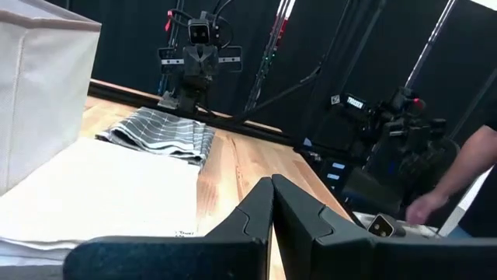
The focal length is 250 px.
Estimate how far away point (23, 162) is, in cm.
28.0
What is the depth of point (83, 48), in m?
0.314
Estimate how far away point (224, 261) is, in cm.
3.4
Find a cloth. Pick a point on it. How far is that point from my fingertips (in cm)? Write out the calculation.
Where the fingertips would meet: pixel (274, 186), depth ≈ 11.0 cm
Cloth: pixel (156, 132), depth ≈ 53.9 cm
Ahead = object depth − fingertip depth = 53.9 − 11.0 = 42.9 cm
Right of the fingertips ≈ -21.2 cm
Down from the fingertips ≈ -4.0 cm
Distance = √(ahead² + right² + down²) = √(42.9² + (-21.2)² + (-4.0)²) = 48.0 cm
